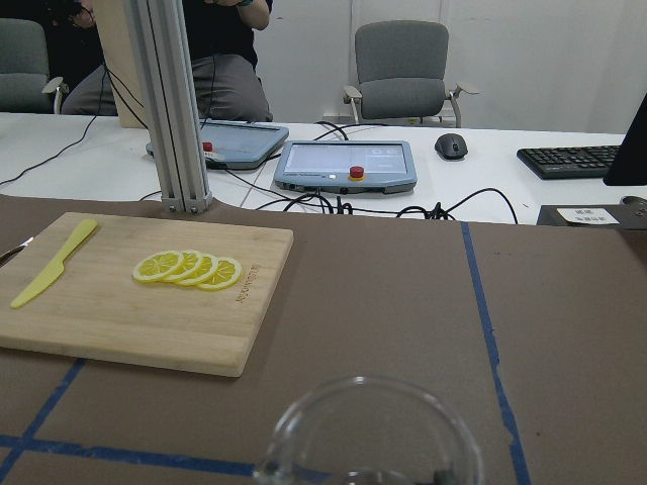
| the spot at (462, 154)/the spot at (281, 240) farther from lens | the spot at (462, 154) |
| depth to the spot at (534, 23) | 2241 millimetres |
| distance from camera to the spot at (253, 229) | 621 millimetres |
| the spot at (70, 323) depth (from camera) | 471 millimetres |
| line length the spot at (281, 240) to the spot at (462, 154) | 672 millimetres |
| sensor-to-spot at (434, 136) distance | 1239 millimetres |
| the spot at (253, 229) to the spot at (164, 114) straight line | 187 millimetres |
